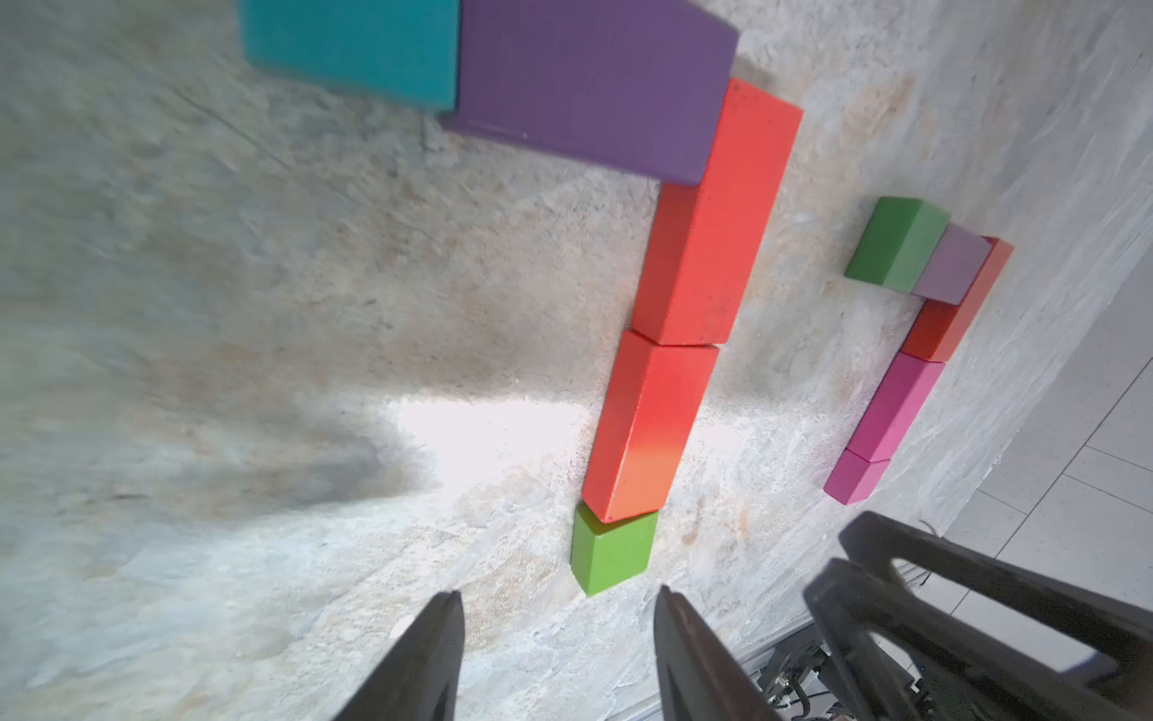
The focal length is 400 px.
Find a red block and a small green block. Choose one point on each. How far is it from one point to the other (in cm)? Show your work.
Red block: at (955, 311), depth ≈ 20.0 cm
Small green block: at (614, 548), depth ≈ 14.3 cm
Gap in the image plane ≈ 19.8 cm
Depth gap = 20.0 - 14.3 = 5.7 cm
Straight-line distance = √(gap in the image plane² + depth gap²) = √(19.8² + 5.7²) = 20.6 cm
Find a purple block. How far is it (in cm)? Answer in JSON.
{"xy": [950, 265], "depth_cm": 17.5}
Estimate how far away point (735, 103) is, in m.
0.091
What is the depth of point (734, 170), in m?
0.098
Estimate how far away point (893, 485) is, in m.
0.320
